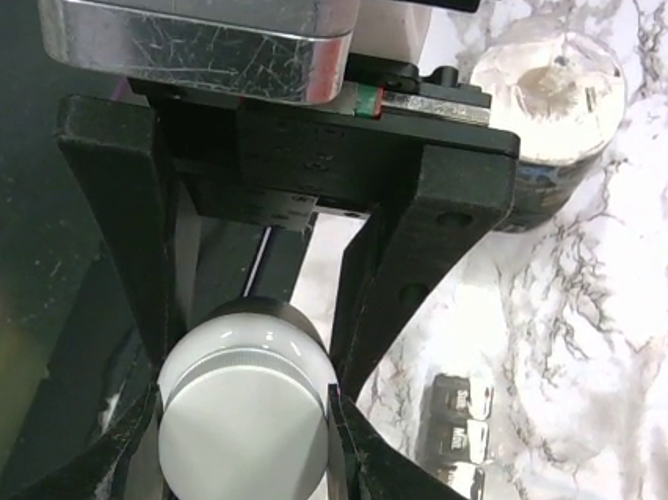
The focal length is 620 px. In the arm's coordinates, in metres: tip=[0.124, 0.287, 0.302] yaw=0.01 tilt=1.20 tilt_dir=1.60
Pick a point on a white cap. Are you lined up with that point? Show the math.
White cap: pixel (243, 430)
Going straight down, the gripper lands at: (248, 412)
Offset right in the image ≈ 0.000 m
Offset up in the image ≈ -0.006 m
Image right, in the arm's axes = (cos(yaw), sin(yaw)) = (cos(0.01), sin(0.01)) = (1.000, 0.010)
Image up, in the arm's axes = (-sin(yaw), cos(yaw)) = (-0.010, 1.000)
Move = offset right × image right + offset up × image up = 0.000 × (1.000, 0.010) + (-0.006) × (-0.010, 1.000) = (0.000, -0.006) m
Goal = tip + move = (0.124, 0.287) + (0.000, -0.006) = (0.124, 0.281) m
Length of the move = √(0.000² + (-0.006)²) = 0.006 m
Lined up (within 0.02 m)? 0.006 < 0.02, so yes
